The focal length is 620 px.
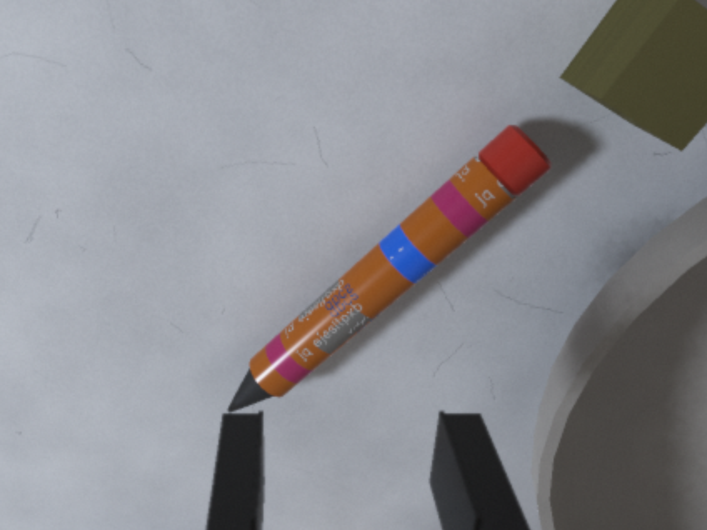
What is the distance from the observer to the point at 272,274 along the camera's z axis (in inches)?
6.50

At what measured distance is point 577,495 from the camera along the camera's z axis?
0.597ft

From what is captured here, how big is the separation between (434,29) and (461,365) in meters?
0.094

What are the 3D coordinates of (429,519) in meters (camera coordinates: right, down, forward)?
(0.026, 0.088, 0.214)

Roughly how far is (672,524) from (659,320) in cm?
7.0

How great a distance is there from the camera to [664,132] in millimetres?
133

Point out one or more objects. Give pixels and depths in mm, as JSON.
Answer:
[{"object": "bowl", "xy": [702, 419], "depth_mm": 196}, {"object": "marker", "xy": [396, 264], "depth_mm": 152}, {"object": "block", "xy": [662, 62], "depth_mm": 127}]

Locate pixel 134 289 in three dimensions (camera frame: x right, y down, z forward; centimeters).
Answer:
(-6.0, 0.7, 16.4)

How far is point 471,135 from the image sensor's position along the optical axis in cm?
15.3

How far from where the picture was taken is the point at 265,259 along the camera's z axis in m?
0.163

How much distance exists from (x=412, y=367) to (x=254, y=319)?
49 mm

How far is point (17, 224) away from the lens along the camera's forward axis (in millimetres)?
152

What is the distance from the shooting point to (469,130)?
152mm

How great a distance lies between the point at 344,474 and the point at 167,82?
0.133 meters

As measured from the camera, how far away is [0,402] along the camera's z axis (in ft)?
0.582
